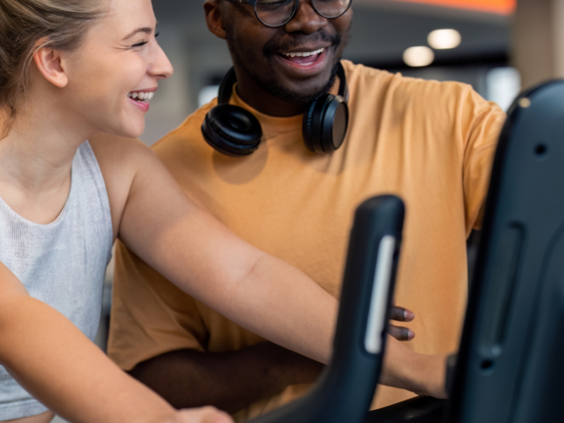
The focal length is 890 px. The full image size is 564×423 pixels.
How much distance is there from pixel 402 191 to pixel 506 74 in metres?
12.4

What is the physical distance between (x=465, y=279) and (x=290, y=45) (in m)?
0.41

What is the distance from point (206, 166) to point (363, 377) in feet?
2.42

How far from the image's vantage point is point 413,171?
125 cm

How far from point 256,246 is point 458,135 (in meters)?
0.33

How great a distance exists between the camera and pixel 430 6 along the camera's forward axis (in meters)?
7.83

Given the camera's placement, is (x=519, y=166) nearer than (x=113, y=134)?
Yes

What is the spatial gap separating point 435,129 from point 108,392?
707mm

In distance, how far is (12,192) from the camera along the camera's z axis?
1.06 meters

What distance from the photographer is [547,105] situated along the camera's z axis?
0.60 metres

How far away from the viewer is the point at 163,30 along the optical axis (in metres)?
9.25

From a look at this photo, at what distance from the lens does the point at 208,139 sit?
126 cm

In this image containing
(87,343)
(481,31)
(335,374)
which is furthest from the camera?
(481,31)

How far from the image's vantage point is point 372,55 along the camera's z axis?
12.7 meters

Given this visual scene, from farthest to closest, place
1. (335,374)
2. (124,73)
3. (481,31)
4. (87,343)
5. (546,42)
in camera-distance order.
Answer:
(481,31)
(546,42)
(124,73)
(87,343)
(335,374)

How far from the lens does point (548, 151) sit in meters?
0.61

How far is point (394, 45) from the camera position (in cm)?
1157

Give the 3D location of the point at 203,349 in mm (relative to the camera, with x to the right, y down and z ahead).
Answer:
(-116, 206, 1337)

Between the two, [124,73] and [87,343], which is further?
[124,73]

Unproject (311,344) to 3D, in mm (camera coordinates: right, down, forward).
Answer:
(37, 165, 1100)

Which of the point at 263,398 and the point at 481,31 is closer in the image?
the point at 263,398

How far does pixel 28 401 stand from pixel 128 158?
1.10ft

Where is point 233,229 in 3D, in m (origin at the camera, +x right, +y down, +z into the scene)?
(-0.07, 0.03, 1.26)
